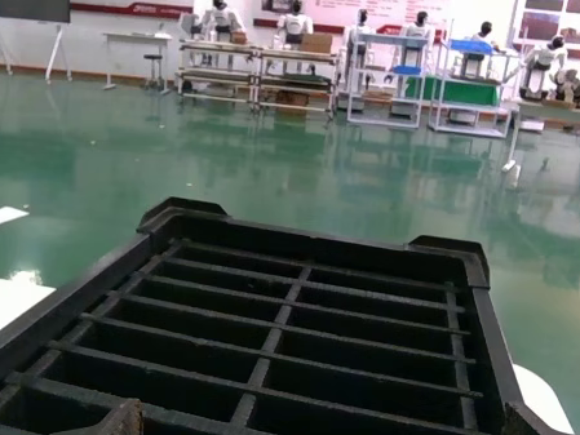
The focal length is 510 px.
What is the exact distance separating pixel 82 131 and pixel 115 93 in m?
2.067

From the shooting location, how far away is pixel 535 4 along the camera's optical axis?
222.07 inches

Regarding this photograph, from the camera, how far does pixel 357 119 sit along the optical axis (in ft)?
19.384

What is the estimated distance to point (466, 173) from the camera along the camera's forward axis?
14.266ft

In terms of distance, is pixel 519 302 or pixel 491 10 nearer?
pixel 519 302

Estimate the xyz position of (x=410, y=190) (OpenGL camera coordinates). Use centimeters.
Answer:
(89.1, 20.3, -375.3)

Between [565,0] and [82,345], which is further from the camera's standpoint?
[565,0]

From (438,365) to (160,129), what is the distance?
185.86 inches

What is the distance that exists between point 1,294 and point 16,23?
23.023 ft

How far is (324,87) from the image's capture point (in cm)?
586.7

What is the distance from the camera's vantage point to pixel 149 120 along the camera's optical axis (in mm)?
5113

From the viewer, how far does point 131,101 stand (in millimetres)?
5964

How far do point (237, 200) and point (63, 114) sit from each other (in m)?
2.824

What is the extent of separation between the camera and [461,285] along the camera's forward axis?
18.71 inches

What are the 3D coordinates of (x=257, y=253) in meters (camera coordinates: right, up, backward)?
(-0.034, -0.037, -0.532)

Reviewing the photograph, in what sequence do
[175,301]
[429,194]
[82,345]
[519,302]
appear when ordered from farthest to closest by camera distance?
[429,194] → [519,302] → [175,301] → [82,345]

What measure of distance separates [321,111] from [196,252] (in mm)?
5793

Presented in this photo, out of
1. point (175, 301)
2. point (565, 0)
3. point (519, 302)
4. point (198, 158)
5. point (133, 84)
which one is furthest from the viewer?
point (133, 84)

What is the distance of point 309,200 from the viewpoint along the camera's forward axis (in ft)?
10.994

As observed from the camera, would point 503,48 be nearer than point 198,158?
No

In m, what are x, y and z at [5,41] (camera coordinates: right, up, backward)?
(-3.686, 2.278, -6.435)

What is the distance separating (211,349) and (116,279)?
0.125 metres

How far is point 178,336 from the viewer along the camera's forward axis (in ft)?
1.255
